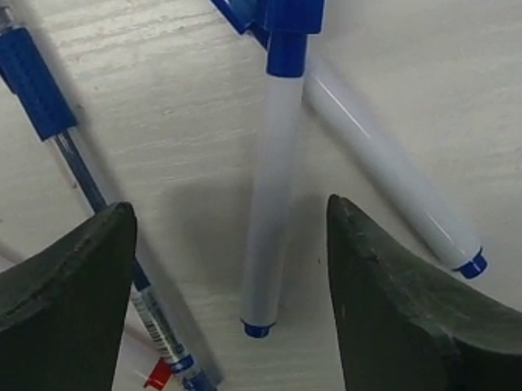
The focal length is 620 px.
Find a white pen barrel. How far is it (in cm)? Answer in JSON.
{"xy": [432, 217], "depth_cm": 15.1}
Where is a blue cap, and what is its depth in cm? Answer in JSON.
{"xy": [471, 269], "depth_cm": 15.2}
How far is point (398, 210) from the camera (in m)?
0.156
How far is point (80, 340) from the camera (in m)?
0.105
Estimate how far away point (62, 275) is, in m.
0.098
